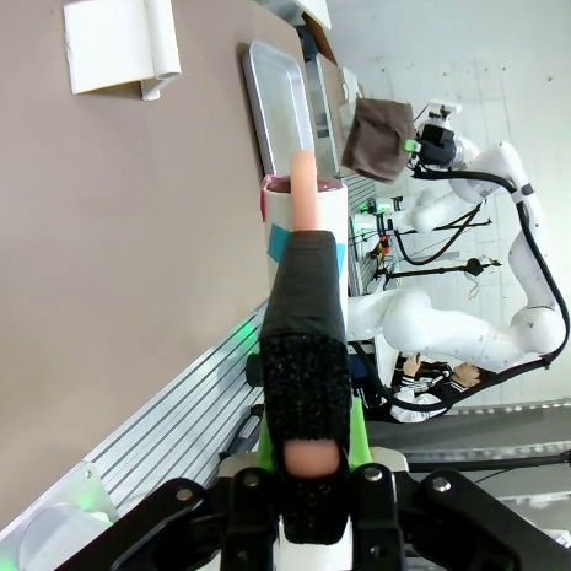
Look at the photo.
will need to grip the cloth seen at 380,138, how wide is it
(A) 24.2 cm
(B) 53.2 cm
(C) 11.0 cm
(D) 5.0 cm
C
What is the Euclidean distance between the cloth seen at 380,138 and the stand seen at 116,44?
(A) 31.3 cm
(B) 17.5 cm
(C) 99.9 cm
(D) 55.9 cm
D
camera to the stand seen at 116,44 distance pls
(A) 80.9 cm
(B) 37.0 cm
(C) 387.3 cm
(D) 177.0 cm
B
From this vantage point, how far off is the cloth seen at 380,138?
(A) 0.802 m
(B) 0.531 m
A
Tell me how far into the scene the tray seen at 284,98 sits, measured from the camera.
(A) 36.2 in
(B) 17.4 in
A
